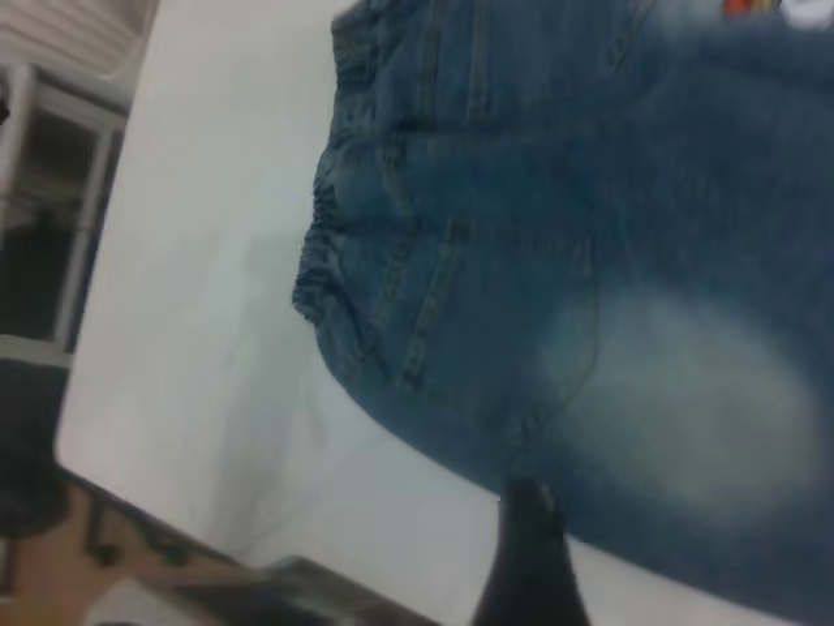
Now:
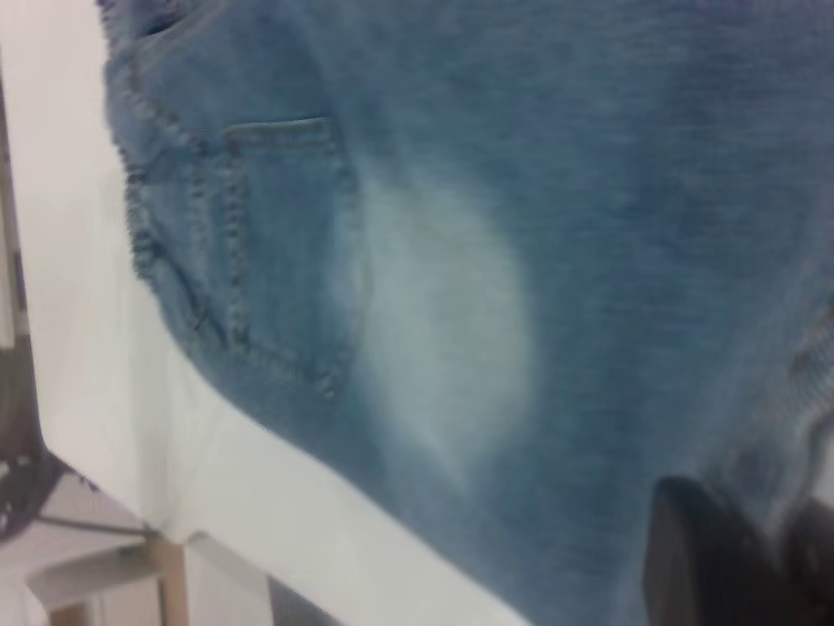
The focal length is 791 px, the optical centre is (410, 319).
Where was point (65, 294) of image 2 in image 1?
[154, 309]
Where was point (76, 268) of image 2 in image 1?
[180, 288]
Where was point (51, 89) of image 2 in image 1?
[201, 129]
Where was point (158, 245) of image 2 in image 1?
[334, 285]
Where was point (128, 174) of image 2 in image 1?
[319, 221]
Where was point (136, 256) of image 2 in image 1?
[302, 287]
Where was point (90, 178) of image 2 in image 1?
[234, 213]
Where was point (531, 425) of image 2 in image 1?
[767, 473]
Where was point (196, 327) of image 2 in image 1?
[360, 359]
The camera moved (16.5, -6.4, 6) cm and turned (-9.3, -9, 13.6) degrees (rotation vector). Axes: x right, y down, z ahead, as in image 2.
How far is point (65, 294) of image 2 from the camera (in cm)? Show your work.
Same point in image 1: (154, 309)
Lens distortion: small
Corrected for the turn = (154, 309) rotated by (9.3, 9, -13.6) degrees = (273, 228)
Shift in x = 273 - 65 = 208 px
Pixels from centre = 273 - 410 = -137 px
Depth = (focal length * move right - pixels from centre * move ahead) / shift = (791 * 16.5 - (-137) * 6) / 208 = (13051.5 - (-822)) / 208 = 13873.5 / 208 = 66.7 cm
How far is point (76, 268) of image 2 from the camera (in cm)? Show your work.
Same point in image 1: (180, 288)
Lens distortion: small
Corrected for the turn = (180, 288) rotated by (9.3, 9, -13.6) degrees = (291, 202)
Shift in x = 291 - 76 = 215 px
Pixels from centre = 291 - 410 = -119 px
Depth = (focal length * move right - pixels from centre * move ahead) / shift = (791 * 16.5 - (-119) * 6) / 215 = (13051.5 - (-714)) / 215 = 13765.5 / 215 = 64.0 cm
